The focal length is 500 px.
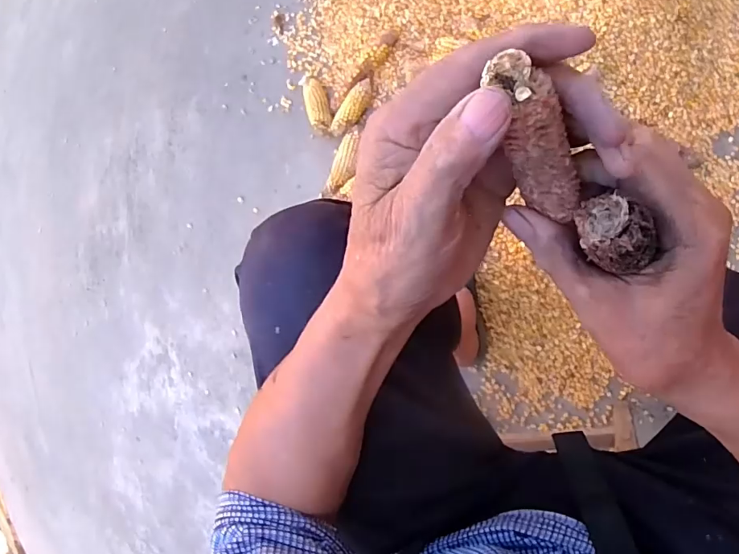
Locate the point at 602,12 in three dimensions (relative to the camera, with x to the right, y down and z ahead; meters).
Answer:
(0.318, -0.396, 0.596)

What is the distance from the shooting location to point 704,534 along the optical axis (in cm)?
28.4

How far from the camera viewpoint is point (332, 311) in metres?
0.237

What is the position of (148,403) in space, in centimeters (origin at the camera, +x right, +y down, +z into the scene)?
(-57.8, 30.7, 113.9)

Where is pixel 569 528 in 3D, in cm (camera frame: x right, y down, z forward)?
(14.2, 20.1, 33.0)

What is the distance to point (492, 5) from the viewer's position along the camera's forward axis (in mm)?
693

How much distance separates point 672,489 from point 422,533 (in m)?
0.214

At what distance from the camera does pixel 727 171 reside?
579 mm

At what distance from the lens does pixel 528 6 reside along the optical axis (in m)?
0.663

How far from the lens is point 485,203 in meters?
0.213

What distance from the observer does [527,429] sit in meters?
0.759

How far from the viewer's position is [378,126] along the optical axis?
0.175 meters

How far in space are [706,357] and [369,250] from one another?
0.507ft

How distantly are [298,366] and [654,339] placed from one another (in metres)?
0.177

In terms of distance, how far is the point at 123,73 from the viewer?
1.078 meters

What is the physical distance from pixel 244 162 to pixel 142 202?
1.090 ft
